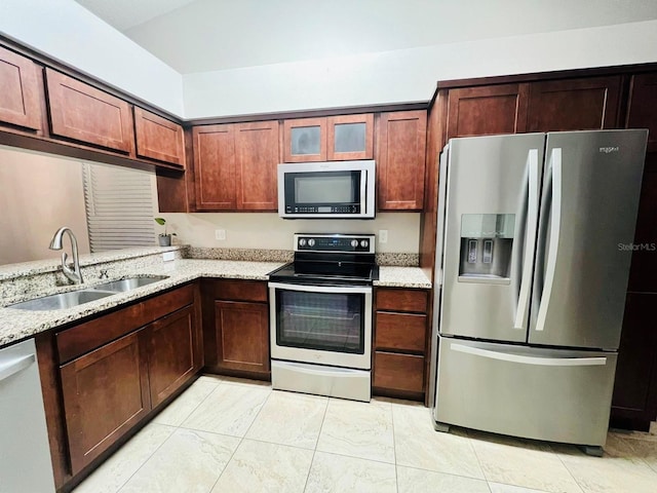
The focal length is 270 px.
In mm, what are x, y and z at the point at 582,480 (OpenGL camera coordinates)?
(1318, -1211, -1426)

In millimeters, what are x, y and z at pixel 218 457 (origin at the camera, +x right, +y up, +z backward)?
(-624, -1193, -1555)

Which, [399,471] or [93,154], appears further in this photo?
[93,154]

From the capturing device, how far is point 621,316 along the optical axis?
4.76 feet

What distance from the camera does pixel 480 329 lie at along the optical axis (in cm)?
159

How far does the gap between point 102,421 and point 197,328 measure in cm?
82

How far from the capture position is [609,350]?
4.90 feet

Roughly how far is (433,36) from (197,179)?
2248mm

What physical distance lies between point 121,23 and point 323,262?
104 inches

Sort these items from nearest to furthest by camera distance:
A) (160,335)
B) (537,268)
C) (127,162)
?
(537,268) → (160,335) → (127,162)

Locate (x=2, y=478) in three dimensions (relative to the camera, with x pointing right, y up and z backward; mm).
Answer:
(-1248, -886, -1053)

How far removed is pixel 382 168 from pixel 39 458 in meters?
2.44

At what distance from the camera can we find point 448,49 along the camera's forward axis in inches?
81.0

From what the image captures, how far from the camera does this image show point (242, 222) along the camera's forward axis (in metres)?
2.77

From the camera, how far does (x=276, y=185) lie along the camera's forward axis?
92.4 inches

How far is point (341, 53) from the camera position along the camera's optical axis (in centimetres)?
221

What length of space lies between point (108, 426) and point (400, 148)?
8.32 ft

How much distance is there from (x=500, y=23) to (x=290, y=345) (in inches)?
110

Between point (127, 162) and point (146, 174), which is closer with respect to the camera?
point (127, 162)

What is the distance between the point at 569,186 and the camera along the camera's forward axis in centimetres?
139

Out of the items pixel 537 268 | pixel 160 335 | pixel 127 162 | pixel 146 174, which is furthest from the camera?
pixel 146 174

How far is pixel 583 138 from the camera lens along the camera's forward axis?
1.36 metres
